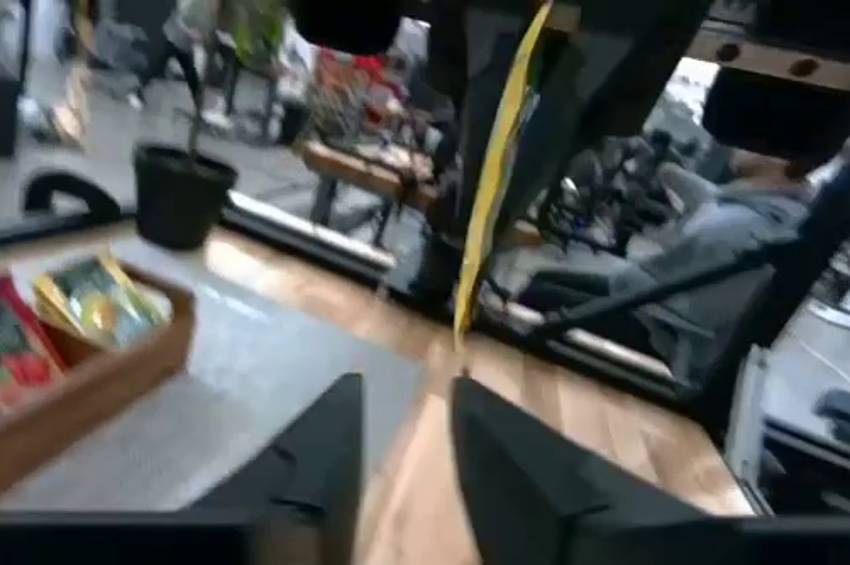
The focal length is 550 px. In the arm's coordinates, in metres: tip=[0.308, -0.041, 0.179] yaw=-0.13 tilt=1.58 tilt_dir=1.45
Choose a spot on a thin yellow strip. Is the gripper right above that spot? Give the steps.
Thin yellow strip: pixel (493, 170)
Going straight down, the gripper lands: below the picture
Error right in the picture: about 0.004 m
Error up in the picture: about 0.040 m
Picture right, in the arm's axes = (cos(yaw), sin(yaw)) = (cos(-0.13), sin(-0.13)) = (0.992, -0.130)
Picture up, in the arm's axes = (-sin(yaw), cos(yaw)) = (0.130, 0.992)
Move = error right * picture right + error up * picture up = 0.004 * (0.992, -0.130) + 0.040 * (0.130, 0.992) = (0.009, 0.039) m
Target = tip + move = (0.308, -0.041) + (0.009, 0.039) = (0.317, -0.002) m
Distance to move = sqrt(0.009^2 + 0.039^2) = 0.040 m
Lined up (within 0.02 m)? 0.040 >= 0.02, so no
